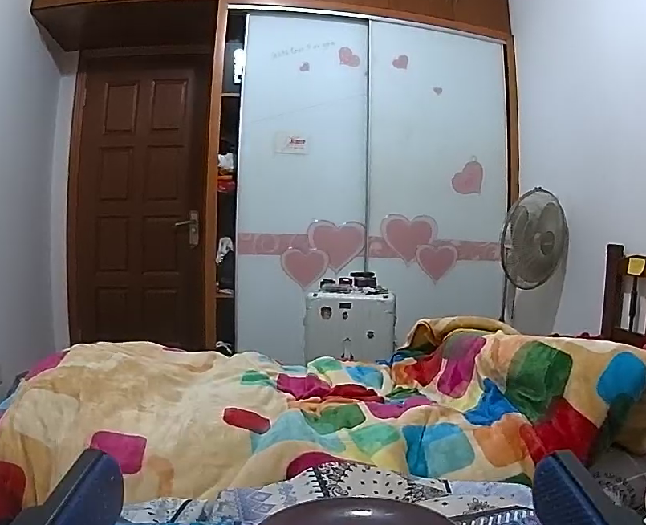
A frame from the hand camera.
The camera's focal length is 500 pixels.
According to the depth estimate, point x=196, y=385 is 3.2 feet from the camera.
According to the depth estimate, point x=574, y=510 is 0.3 feet from the camera.
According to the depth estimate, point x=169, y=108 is 9.0 feet from the camera.
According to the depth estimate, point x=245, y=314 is 7.5 feet from the camera.
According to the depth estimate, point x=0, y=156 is 6.3 feet from the camera.
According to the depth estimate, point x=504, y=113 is 8.0 feet from the camera.
